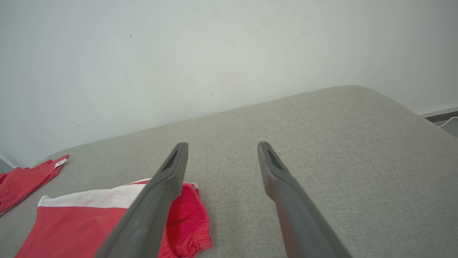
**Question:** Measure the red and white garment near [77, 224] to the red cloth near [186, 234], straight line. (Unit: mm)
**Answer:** 202

